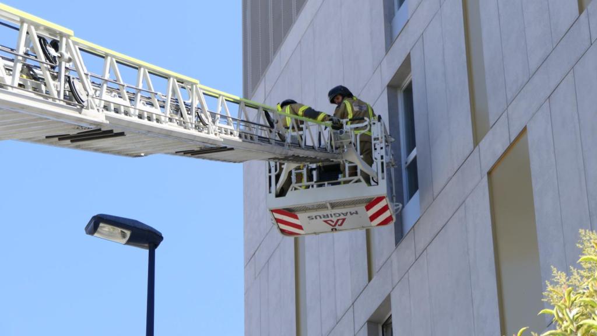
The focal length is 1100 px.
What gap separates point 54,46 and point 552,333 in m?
8.78

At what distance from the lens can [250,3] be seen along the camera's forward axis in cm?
3219

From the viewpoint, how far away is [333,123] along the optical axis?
62.7 feet

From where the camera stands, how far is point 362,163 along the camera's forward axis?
18.9m

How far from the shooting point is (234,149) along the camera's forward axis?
57.5 feet

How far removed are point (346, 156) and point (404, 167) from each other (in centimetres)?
241

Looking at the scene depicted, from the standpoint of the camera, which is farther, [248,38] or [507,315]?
[248,38]

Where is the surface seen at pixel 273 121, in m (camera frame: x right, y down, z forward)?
(-0.41, -0.77, 18.42)

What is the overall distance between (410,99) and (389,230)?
266cm

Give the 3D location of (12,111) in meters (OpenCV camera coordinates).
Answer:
(-3.41, -0.67, 13.16)

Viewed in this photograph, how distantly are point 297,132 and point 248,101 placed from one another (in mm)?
1050

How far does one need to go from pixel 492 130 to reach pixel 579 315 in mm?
9858

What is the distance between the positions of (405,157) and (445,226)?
10.0 feet

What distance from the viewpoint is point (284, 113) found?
59.9ft

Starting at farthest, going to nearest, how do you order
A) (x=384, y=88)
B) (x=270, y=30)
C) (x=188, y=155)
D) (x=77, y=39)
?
1. (x=270, y=30)
2. (x=384, y=88)
3. (x=188, y=155)
4. (x=77, y=39)

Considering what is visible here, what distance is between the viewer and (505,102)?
16797 mm

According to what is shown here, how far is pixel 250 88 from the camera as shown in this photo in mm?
31375

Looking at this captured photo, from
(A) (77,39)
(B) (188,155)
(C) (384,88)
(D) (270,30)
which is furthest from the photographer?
(D) (270,30)

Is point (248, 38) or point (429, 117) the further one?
point (248, 38)

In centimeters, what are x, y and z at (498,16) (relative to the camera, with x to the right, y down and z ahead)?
(314, -237, 1730)

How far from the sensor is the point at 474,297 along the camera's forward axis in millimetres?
16906

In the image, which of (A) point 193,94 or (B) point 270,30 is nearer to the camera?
(A) point 193,94

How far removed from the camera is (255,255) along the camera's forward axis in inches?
1152
